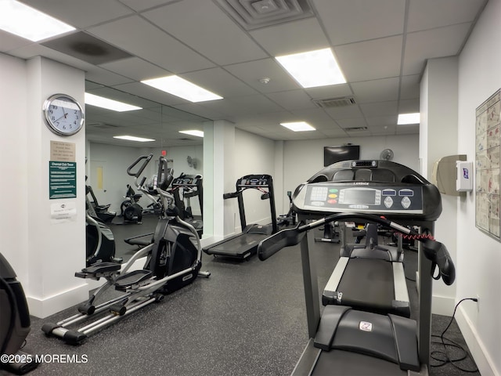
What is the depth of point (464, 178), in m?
2.361
